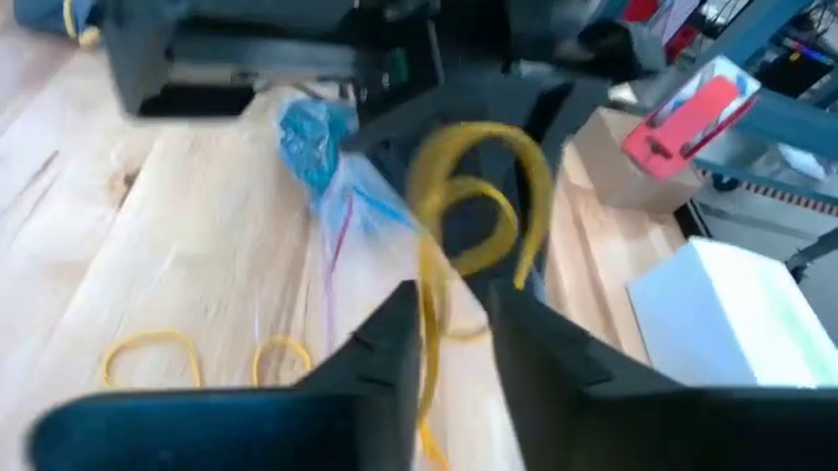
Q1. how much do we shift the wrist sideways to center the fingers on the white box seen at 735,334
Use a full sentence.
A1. The left/right displacement of the white box seen at 735,334 relative to the tool tip is 8.2 in right.

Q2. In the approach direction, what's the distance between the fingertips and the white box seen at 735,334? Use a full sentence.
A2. Looking down the gripper's axis, the fingertips are behind the white box seen at 735,334 by 6.1 in.

